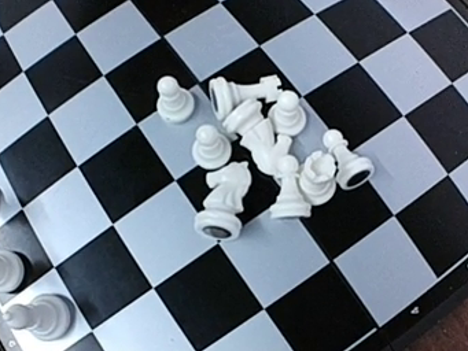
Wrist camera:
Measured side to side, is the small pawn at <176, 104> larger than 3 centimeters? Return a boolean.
False
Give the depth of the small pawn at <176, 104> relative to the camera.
Close to 18.4 centimeters.
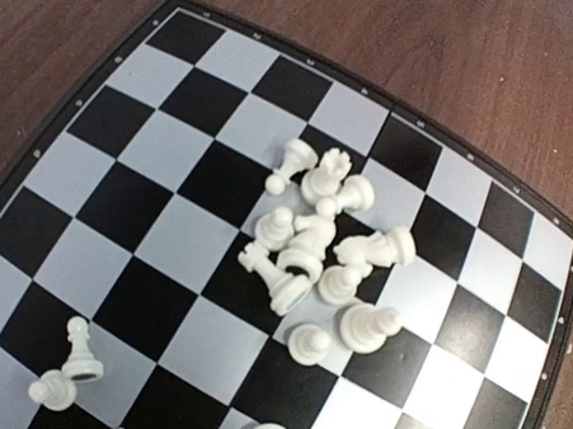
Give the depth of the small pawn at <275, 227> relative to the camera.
Close to 16.8 centimeters.
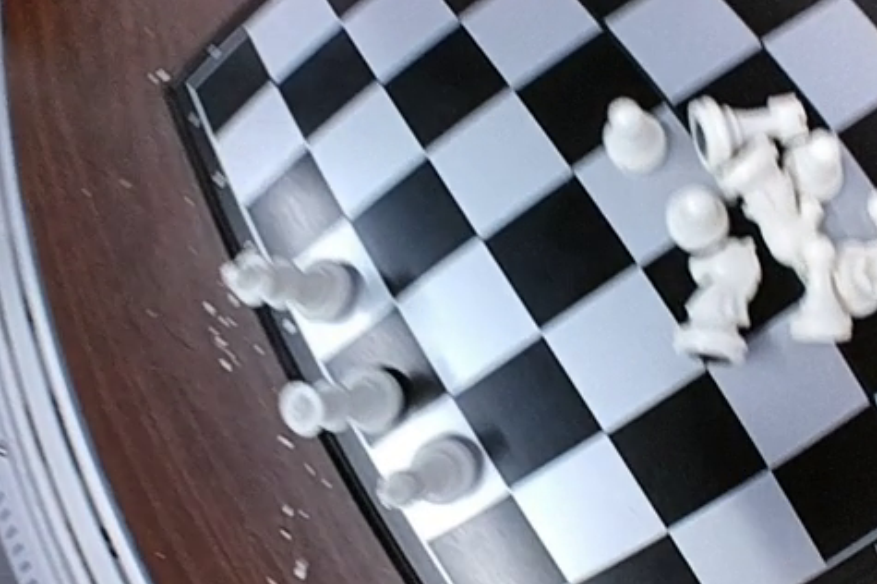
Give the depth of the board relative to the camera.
Close to 18.0 centimeters.
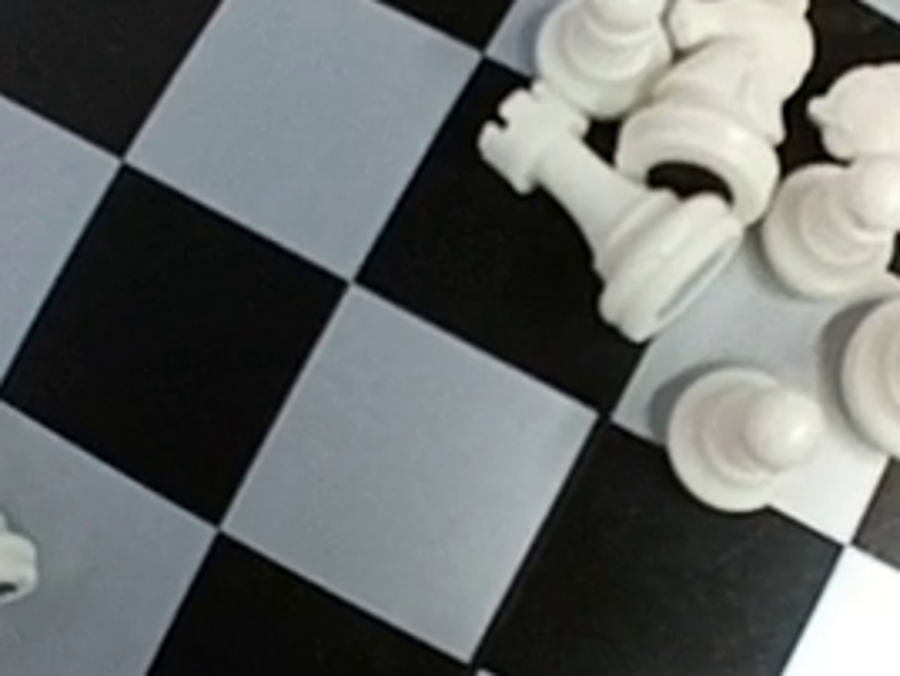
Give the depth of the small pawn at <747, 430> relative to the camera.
Close to 12.2 centimeters.
